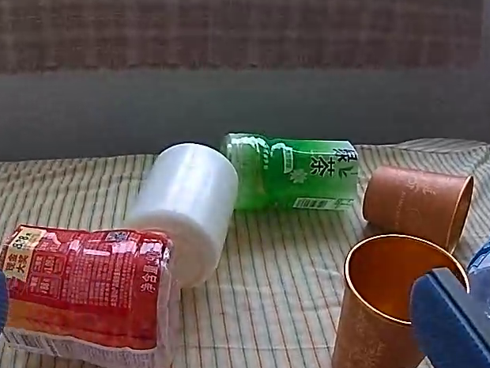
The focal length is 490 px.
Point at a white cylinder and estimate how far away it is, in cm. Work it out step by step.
Position in the image: (187, 192)
Opposite edges: (140, 191), (226, 231)
Size in pixels = sqrt((226 - 140)^2 + (231 - 191)^2) = 95 px
Real size: about 6.6 cm
Distance = focal length * real size / size in pixels = 490 * 6.6 / 95 = 34.0 cm
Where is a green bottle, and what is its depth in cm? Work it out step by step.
Position in the image: (280, 171)
Opposite edges: (290, 139), (290, 208)
Size in pixels = 208 - 139 = 69 px
Real size: about 5.8 cm
Distance = focal length * real size / size in pixels = 490 * 5.8 / 69 = 41.2 cm
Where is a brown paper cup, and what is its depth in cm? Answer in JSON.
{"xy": [376, 354], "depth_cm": 23.1}
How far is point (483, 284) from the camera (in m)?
0.284
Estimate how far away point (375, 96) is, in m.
0.622
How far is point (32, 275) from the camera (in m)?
0.241
